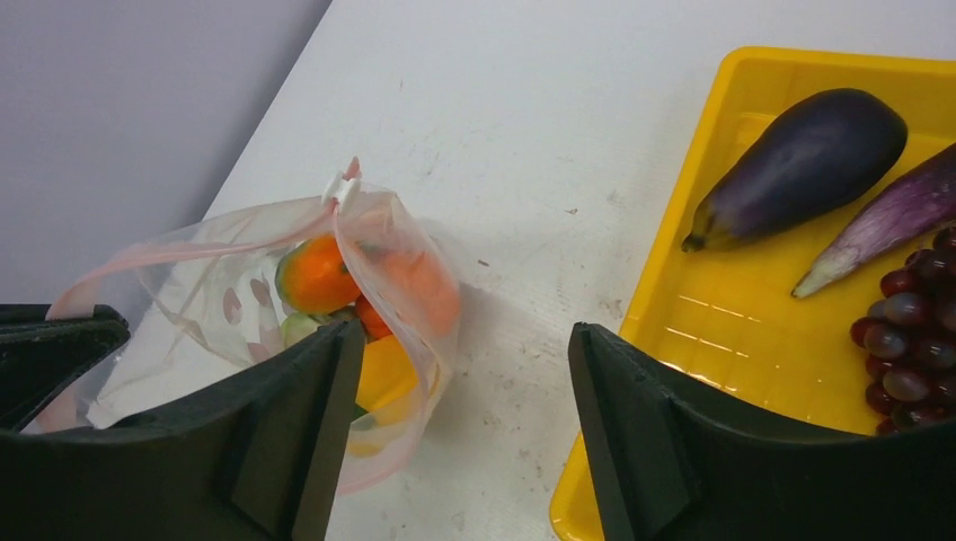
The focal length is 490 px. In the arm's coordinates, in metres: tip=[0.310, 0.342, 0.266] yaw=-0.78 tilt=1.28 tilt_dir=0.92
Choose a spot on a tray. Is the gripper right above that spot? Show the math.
Tray: pixel (761, 343)
Going straight down, the gripper lands at: (596, 412)
Offset right in the image ≈ 0.120 m
Offset up in the image ≈ 0.042 m
Image right, in the arm's axes = (cos(yaw), sin(yaw)) = (cos(-0.78), sin(-0.78)) = (0.711, -0.703)
Image up, in the arm's axes = (-sin(yaw), cos(yaw)) = (0.703, 0.711)
Move = offset right × image right + offset up × image up = 0.120 × (0.711, -0.703) + 0.042 × (0.703, 0.711) = (0.115, -0.054) m
New position = tip + move = (0.310, 0.342) + (0.115, -0.054) = (0.425, 0.288) m
Length of the move = √(0.115² + (-0.054)²) = 0.127 m
Lined up (within 0.02 m)? 0.127 ≥ 0.02, so no
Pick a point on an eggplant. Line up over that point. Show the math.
Eggplant: pixel (828, 147)
Going straight down, the gripper lands at: (596, 412)
Offset right in the image ≈ 0.171 m
Offset up in the image ≈ 0.149 m
Image right, in the arm's axes = (cos(yaw), sin(yaw)) = (cos(-0.78), sin(-0.78)) = (0.711, -0.703)
Image up, in the arm's axes = (-sin(yaw), cos(yaw)) = (0.703, 0.711)
Move = offset right × image right + offset up × image up = 0.171 × (0.711, -0.703) + 0.149 × (0.703, 0.711) = (0.226, -0.014) m
New position = tip + move = (0.310, 0.342) + (0.226, -0.014) = (0.536, 0.328) m
Length of the move = √(0.226² + (-0.014)²) = 0.226 m
Lined up to begin with (within 0.02 m)? 0.226 ≥ 0.02, so no
